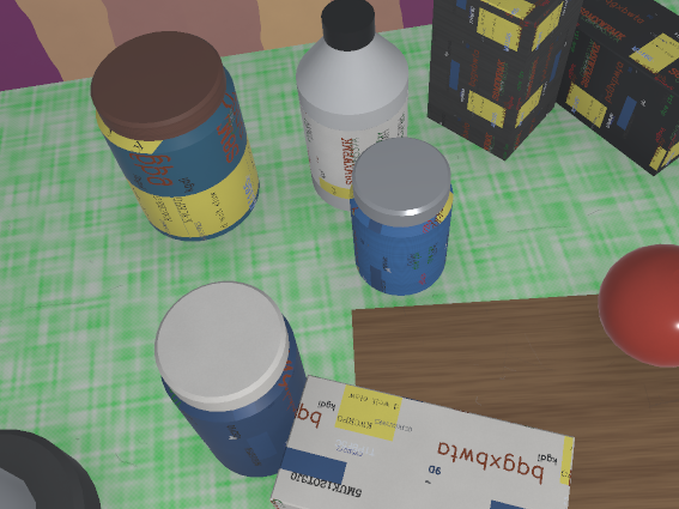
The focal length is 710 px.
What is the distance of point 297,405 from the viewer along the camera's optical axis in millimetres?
355

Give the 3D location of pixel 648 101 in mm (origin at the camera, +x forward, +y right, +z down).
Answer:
(461, 200, -99)

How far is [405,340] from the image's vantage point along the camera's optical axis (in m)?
0.443

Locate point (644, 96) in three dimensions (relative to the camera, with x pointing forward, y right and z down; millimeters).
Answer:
(461, 198, -103)

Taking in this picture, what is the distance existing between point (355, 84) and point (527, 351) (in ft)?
0.628

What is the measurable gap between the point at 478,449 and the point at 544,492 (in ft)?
0.111

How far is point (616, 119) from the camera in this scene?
19.48 inches

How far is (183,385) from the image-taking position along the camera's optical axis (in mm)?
307

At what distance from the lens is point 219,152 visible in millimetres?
429

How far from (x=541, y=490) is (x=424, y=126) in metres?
0.295

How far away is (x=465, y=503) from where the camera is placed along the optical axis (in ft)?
1.060

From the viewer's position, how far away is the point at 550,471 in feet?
1.076

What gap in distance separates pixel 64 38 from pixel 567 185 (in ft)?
1.517

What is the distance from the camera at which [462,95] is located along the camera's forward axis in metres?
0.492

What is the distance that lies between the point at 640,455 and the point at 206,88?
0.320m

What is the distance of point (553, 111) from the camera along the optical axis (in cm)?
53.4

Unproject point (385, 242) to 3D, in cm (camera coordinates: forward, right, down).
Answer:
(40.4, 2.6, -0.7)
